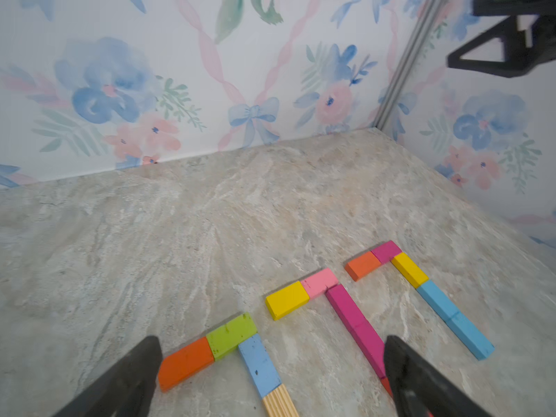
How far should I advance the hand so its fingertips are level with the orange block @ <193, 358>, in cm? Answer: 11.2 cm.
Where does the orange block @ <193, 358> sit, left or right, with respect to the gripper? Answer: Left.
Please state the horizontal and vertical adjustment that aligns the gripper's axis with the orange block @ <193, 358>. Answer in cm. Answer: 9.5 cm to the left, 18.3 cm down.
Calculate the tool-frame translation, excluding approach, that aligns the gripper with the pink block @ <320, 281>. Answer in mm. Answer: 76 mm to the right, 173 mm down.
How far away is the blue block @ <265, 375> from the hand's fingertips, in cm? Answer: 22.4 cm.
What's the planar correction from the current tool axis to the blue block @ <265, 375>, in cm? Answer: 0.9 cm to the left, 19.9 cm down.
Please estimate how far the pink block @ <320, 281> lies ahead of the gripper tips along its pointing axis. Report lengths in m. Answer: 0.222 m.
